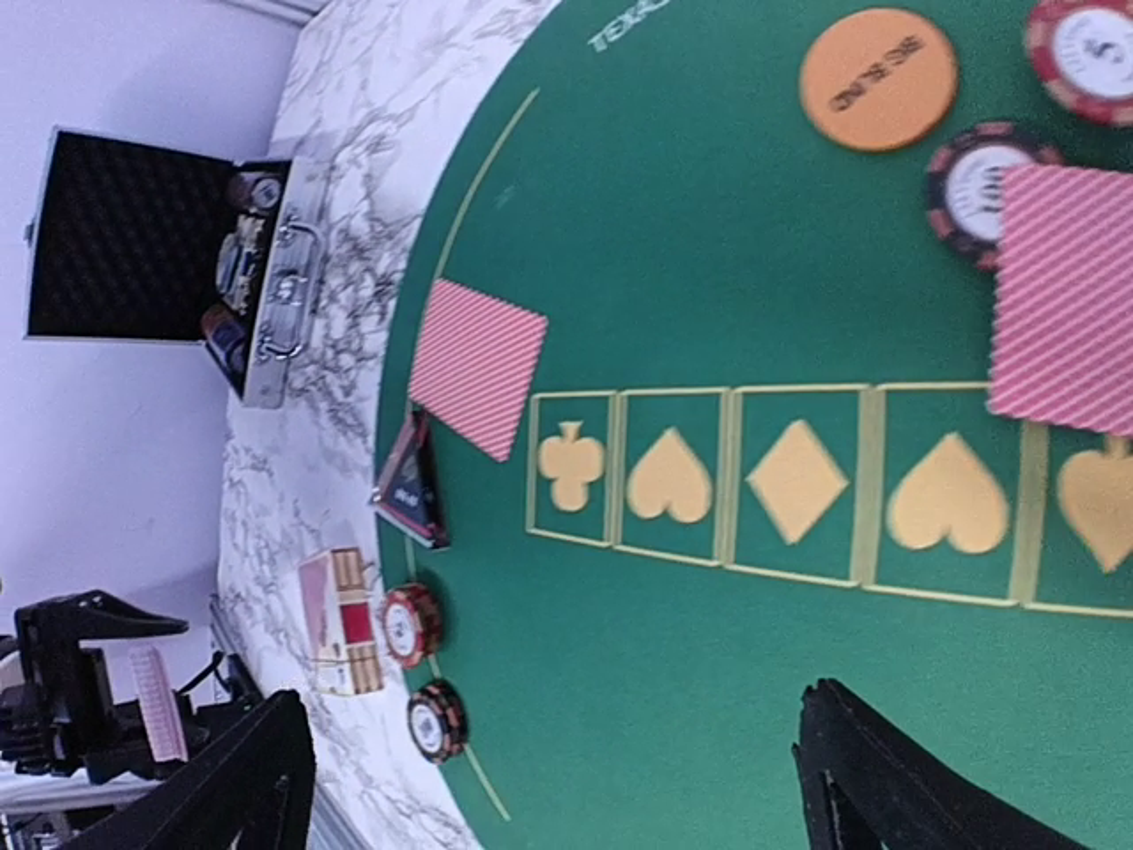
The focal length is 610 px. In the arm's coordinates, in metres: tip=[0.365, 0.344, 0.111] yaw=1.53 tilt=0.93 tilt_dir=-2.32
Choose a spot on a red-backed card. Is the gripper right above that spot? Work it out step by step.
Red-backed card: at (478, 344)
Spot straight below the gripper: (796, 620)
Gap right in the image ≈ -0.145 m
Gap up in the image ≈ 0.104 m
Image right, in the arm's axes = (cos(yaw), sin(yaw)) = (cos(1.53), sin(1.53)) = (0.041, 0.999)
Image up, in the arm's axes = (-sin(yaw), cos(yaw)) = (-0.999, 0.041)
Move = gap right × image right + gap up × image up = -0.145 × (0.041, 0.999) + 0.104 × (-0.999, 0.041) = (-0.110, -0.141) m
Goal = tip + move = (0.365, 0.344) + (-0.110, -0.141) = (0.255, 0.203) m
Length of the move = √((-0.110)² + (-0.141)²) = 0.179 m
Lined up (within 0.02 m)? 0.179 ≥ 0.02, so no
